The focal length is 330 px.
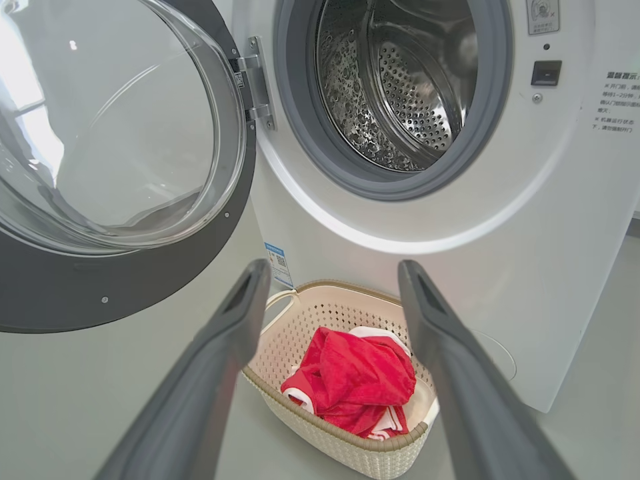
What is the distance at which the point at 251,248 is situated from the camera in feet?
3.36

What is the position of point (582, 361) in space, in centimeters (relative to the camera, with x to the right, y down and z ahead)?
(45.7, 21.0, 53.6)

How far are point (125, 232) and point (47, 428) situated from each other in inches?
19.79

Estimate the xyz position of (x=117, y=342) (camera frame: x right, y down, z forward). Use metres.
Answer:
(-0.486, 0.244, 0.749)

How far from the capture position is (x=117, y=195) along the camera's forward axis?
14.34 inches

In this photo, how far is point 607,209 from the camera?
30.2 centimetres

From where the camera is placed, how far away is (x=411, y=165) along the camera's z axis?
1.465 feet

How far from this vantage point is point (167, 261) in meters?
0.43

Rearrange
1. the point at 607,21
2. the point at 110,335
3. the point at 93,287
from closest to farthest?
the point at 607,21 < the point at 93,287 < the point at 110,335

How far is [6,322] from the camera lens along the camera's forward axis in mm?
294

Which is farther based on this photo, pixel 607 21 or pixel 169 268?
pixel 169 268

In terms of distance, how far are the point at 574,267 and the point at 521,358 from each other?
0.17 m

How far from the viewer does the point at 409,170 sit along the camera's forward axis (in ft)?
1.48

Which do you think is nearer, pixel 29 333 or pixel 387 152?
pixel 29 333

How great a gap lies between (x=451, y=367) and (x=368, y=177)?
0.44 m

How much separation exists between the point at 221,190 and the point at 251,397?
0.38 m

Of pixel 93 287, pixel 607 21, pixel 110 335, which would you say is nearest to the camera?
pixel 607 21

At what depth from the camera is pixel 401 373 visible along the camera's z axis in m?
0.48

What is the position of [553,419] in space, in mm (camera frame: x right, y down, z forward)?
(355, 272, 461)

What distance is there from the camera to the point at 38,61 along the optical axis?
295 mm

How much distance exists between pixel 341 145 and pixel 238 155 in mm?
155

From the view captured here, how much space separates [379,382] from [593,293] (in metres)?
0.29

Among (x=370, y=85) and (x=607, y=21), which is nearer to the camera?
(x=607, y=21)
